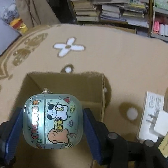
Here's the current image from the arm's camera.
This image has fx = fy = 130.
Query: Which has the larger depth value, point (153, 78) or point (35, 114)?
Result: point (153, 78)
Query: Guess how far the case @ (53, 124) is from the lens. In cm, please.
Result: roughly 10.6cm
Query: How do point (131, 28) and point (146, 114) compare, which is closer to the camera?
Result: point (146, 114)
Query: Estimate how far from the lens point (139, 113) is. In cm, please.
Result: roughly 26.6cm
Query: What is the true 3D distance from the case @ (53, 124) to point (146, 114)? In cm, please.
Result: roughly 21.6cm
